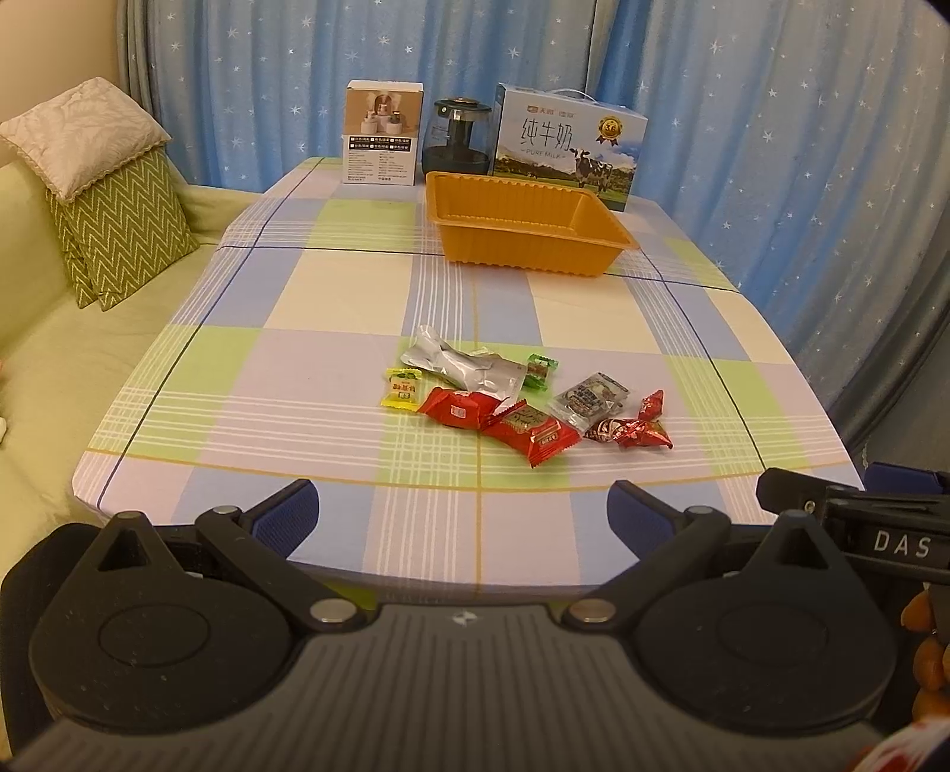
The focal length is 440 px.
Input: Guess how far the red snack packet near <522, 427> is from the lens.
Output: 334 mm
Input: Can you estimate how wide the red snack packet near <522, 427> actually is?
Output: 36 mm
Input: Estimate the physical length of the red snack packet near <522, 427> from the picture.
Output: 55 mm
